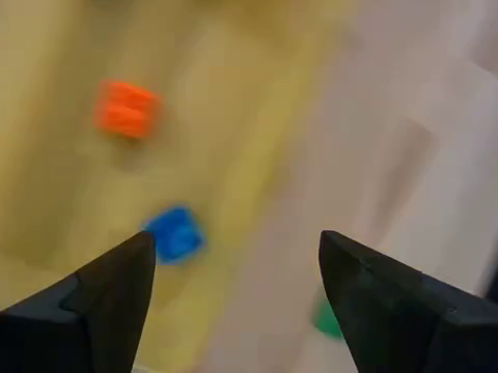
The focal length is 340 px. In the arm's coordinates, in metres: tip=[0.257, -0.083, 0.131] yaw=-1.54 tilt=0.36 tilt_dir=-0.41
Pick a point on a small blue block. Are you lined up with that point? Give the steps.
Small blue block: at (173, 227)
Going straight down, the gripper lands at: (193, 210)
Error right in the picture ~ -0.015 m
Error up in the picture ~ -0.009 m
Picture right, in the arm's axes = (cos(yaw), sin(yaw)) = (cos(-1.54), sin(-1.54)) = (0.031, -1.000)
Picture up, in the arm's axes = (-sin(yaw), cos(yaw)) = (1.000, 0.031)
Move = error right * picture right + error up * picture up = -0.015 * (0.031, -1.000) + (-0.009) * (1.000, 0.031) = (-0.009, 0.015) m
Goal = tip + move = (0.257, -0.083) + (-0.009, 0.015) = (0.248, -0.068) m
Distance to move = sqrt((-0.009)**2 + 0.015**2) = 0.017 m
Lined up (within 0.02 m)? 0.017 < 0.02, so yes
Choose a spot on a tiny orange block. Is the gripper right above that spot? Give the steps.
Tiny orange block: at (126, 112)
Going straight down, the gripper lands at: (193, 210)
Error right in the picture ~ -0.046 m
Error up in the picture ~ 0.067 m
Picture right, in the arm's axes = (cos(yaw), sin(yaw)) = (cos(-1.54), sin(-1.54)) = (0.031, -1.000)
Picture up, in the arm's axes = (-sin(yaw), cos(yaw)) = (1.000, 0.031)
Move = error right * picture right + error up * picture up = -0.046 * (0.031, -1.000) + 0.067 * (1.000, 0.031) = (0.066, 0.048) m
Goal = tip + move = (0.257, -0.083) + (0.066, 0.048) = (0.323, -0.035) m
Distance to move = sqrt(0.066**2 + 0.048**2) = 0.082 m
Lined up (within 0.02 m)? 0.082 >= 0.02, so no
